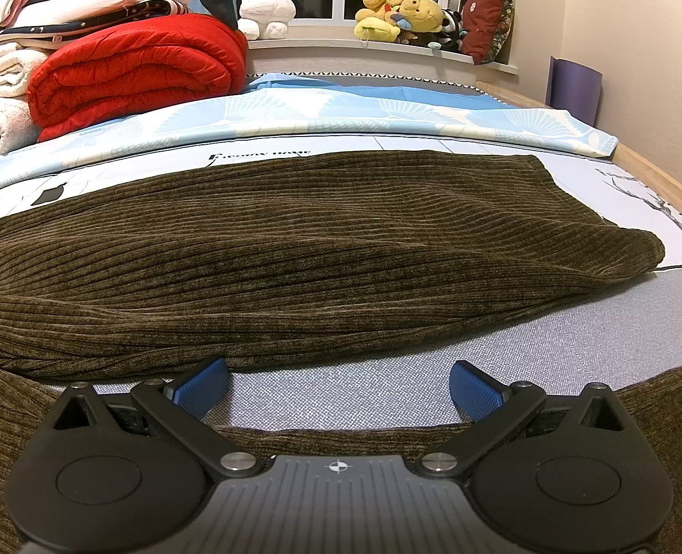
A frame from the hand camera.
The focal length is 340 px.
1. Tell me how far into the scene the spot at pixel x=133, y=29 sits, measured from the camera. [cm]
47.8
2. Is it the spot at pixel x=125, y=58 or the spot at pixel x=516, y=504 that's closer to the camera?
spot at pixel x=516, y=504
3. depth of the spot at pixel x=147, y=304
[cm]
16.1
4. Between the spot at pixel x=403, y=75 and the spot at pixel x=358, y=398, which is nearer the lens?
spot at pixel x=358, y=398
5. What distance is the spot at pixel x=415, y=27 from the camera at? [cm]
102.1
